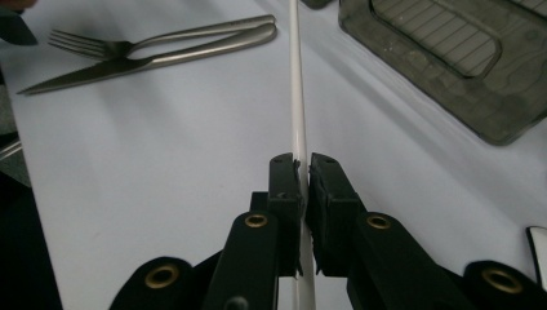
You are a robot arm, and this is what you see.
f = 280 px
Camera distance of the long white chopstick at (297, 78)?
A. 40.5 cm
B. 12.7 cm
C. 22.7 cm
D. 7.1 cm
B
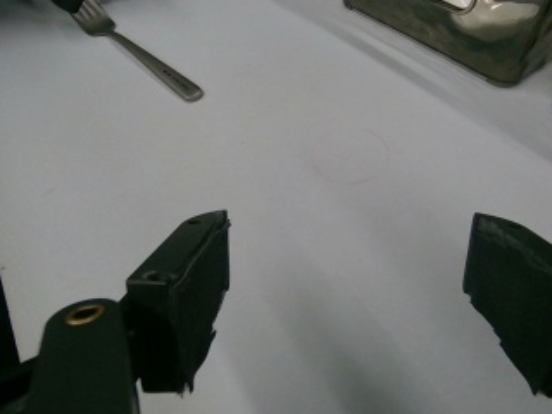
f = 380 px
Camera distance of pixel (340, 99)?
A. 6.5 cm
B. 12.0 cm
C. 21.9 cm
C
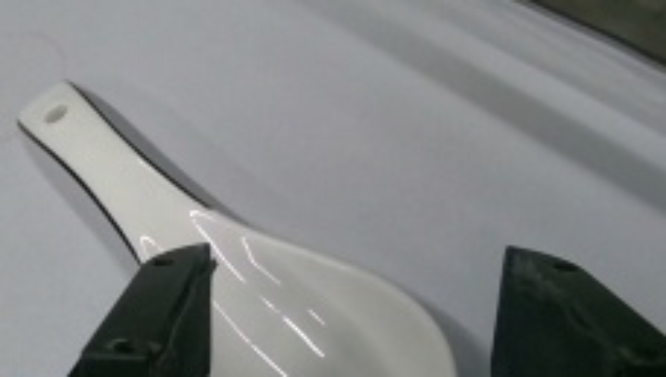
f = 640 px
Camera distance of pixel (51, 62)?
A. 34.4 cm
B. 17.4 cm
B
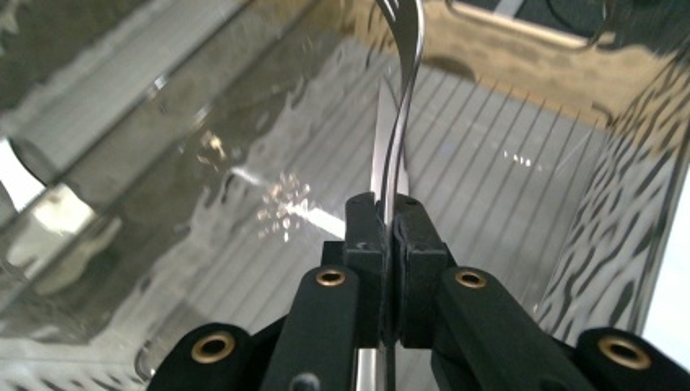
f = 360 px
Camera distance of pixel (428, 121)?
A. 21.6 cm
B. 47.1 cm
A
